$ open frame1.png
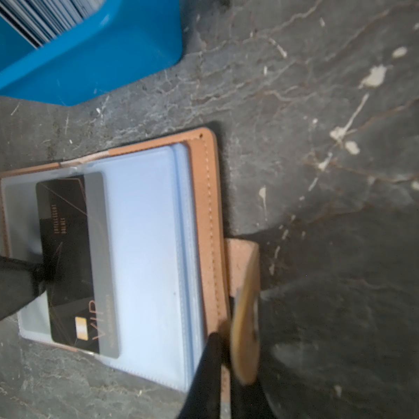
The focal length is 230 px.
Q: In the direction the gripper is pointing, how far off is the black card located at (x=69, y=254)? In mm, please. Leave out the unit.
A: 41
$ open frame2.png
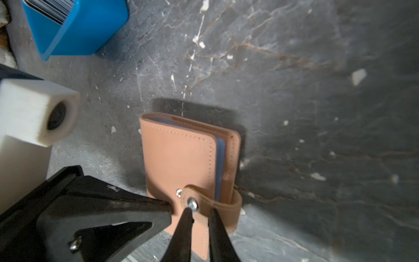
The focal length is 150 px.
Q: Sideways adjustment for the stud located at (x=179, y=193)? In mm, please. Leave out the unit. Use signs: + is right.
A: -15
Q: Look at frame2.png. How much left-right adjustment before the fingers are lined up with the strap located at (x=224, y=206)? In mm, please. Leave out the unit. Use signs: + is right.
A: +16
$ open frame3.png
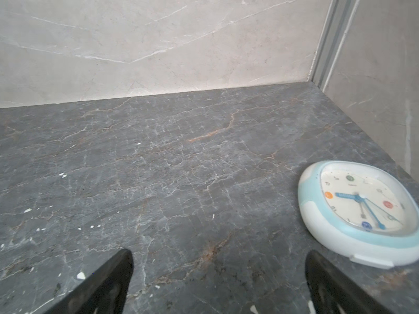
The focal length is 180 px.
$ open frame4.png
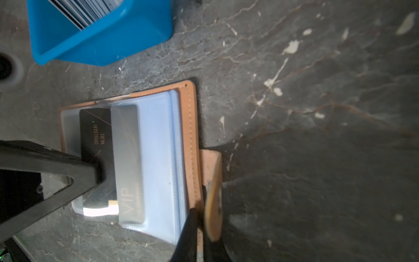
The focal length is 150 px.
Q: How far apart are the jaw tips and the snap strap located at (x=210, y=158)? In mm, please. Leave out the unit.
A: 36
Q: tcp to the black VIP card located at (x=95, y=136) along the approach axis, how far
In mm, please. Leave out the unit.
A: 48
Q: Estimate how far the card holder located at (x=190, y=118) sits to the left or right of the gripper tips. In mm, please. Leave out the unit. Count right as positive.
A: -5
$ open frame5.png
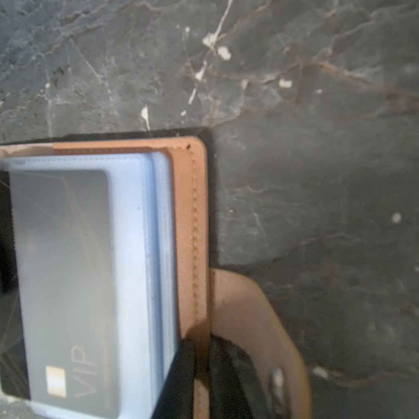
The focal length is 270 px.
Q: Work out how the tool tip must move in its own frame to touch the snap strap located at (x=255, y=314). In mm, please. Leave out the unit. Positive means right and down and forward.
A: (+18, -15, +2)
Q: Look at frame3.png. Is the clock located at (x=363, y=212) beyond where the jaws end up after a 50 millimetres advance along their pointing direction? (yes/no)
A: Yes
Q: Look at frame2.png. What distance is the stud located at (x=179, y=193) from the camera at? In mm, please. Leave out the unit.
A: 111
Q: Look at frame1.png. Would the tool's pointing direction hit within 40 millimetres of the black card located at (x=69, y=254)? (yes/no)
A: No
